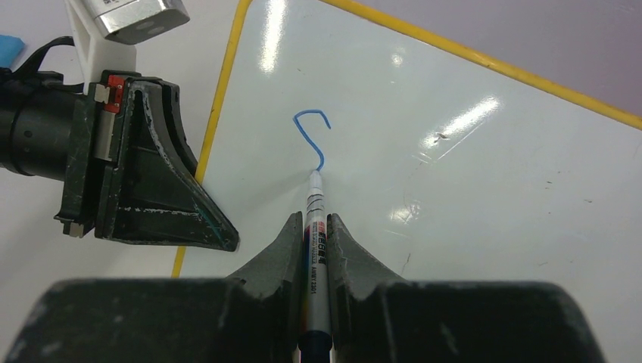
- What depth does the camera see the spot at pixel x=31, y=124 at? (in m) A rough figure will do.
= 0.18
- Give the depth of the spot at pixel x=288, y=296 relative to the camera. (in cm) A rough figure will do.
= 7
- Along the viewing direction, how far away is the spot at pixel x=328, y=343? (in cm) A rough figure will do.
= 8
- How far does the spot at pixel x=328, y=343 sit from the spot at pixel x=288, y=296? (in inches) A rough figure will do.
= 1
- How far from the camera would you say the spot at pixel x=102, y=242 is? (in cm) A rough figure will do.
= 32
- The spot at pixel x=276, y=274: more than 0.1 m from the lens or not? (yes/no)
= No
